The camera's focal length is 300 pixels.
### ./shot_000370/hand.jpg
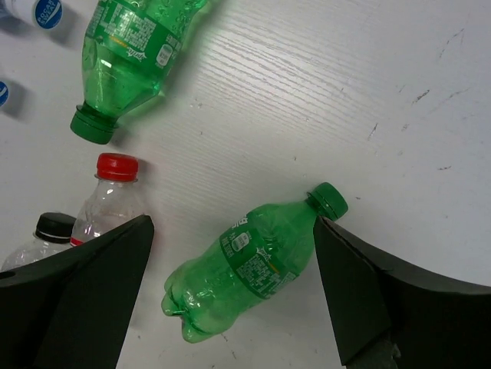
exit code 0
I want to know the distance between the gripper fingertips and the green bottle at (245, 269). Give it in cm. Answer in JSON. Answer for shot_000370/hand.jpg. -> {"result_cm": 7.5}
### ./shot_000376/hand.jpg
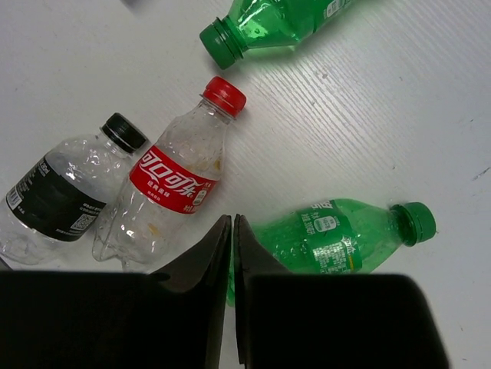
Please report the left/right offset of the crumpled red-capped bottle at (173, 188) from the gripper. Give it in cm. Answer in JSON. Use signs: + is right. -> {"right_cm": -4.3}
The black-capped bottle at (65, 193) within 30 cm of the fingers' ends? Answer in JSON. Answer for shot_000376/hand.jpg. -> {"result": true}
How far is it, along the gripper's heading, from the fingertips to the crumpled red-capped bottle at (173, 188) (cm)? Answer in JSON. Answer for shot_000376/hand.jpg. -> {"result_cm": 4.6}
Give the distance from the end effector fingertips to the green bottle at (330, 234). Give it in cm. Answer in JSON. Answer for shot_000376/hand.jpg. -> {"result_cm": 8.0}
